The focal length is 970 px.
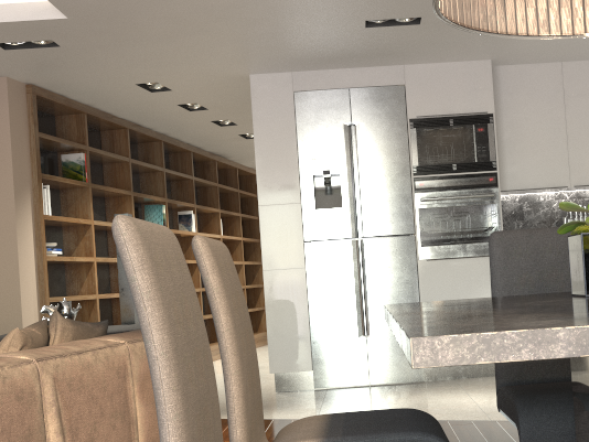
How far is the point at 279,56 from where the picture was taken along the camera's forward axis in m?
7.18

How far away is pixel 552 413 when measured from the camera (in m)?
2.52

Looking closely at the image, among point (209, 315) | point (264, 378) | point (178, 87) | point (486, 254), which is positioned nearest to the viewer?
point (486, 254)

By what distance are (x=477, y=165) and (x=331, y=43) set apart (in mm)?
1590

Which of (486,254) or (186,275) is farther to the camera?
(486,254)

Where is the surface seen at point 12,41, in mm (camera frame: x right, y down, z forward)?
(-1774, -1136, 6430)

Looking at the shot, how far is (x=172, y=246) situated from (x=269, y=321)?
589cm

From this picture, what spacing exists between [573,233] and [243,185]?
11.8 m

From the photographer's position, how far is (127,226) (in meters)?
1.53

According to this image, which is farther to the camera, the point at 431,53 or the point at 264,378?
the point at 264,378

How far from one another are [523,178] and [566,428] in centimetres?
547

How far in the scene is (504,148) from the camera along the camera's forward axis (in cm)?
780

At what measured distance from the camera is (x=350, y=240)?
24.9ft

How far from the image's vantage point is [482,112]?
24.8 ft

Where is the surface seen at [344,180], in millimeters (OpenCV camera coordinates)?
(399, -318, 7624)

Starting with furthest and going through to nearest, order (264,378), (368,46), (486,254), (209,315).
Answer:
(209,315) → (264,378) → (486,254) → (368,46)

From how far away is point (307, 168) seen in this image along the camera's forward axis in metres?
7.66

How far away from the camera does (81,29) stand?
621 cm

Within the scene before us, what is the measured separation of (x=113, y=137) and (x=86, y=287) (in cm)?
170

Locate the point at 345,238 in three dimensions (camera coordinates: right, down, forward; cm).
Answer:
(41, 14, 766)

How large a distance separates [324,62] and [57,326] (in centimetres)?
405

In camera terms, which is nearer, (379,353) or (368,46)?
(368,46)

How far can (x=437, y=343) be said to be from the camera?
1.21m
